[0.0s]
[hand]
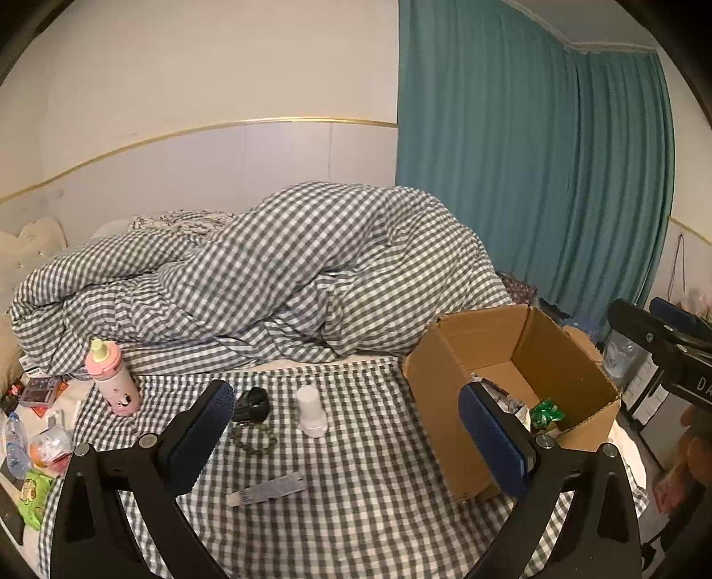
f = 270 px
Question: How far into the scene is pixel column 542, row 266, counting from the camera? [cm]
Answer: about 182.9 cm

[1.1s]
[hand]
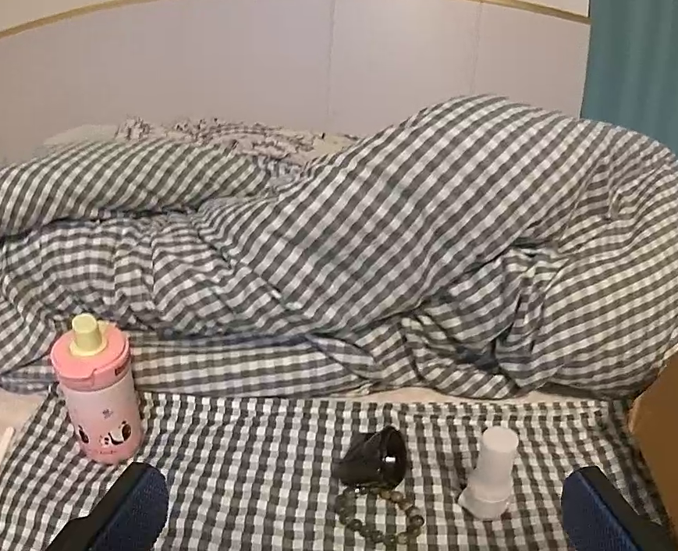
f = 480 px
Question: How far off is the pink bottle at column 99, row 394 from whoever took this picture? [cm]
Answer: about 41.8 cm

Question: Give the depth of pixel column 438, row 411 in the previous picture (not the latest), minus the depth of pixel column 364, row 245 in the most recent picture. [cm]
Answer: -14.2 cm

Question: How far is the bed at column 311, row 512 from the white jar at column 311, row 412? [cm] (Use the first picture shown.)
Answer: about 15.1 cm

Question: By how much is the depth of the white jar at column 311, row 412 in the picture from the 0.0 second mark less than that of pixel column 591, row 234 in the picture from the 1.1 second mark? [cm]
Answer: 16.6 cm

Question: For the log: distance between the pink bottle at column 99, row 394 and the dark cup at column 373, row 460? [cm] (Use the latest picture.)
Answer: about 27.2 cm

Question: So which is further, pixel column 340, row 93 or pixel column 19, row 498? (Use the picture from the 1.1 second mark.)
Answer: pixel column 340, row 93

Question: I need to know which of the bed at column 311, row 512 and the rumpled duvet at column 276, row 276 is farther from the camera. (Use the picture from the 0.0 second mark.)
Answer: the rumpled duvet

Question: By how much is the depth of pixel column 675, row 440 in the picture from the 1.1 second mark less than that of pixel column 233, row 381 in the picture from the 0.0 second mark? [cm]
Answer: 14.6 cm

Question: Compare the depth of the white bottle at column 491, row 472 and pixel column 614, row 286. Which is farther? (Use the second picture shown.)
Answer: pixel column 614, row 286

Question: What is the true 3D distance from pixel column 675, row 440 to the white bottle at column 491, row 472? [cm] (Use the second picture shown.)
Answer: about 19.0 cm

